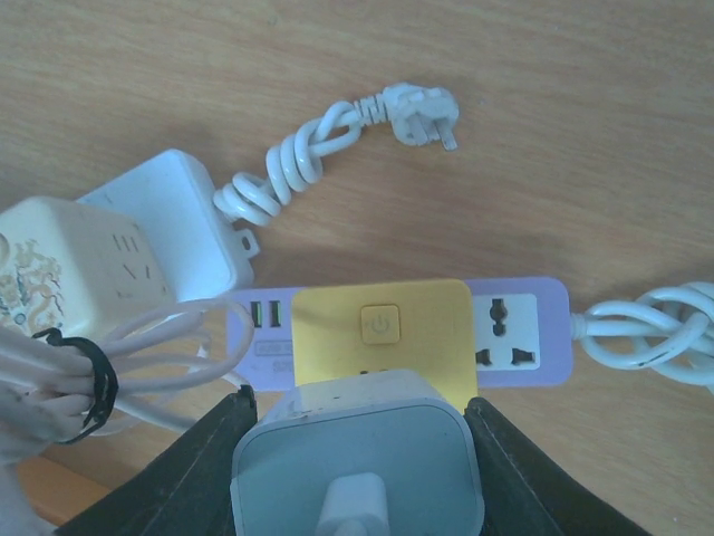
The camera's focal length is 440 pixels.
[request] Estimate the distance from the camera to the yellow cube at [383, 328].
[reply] around 5.5 in
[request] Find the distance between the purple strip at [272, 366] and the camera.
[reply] around 8.1 in
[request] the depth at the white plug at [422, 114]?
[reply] around 8.3 in
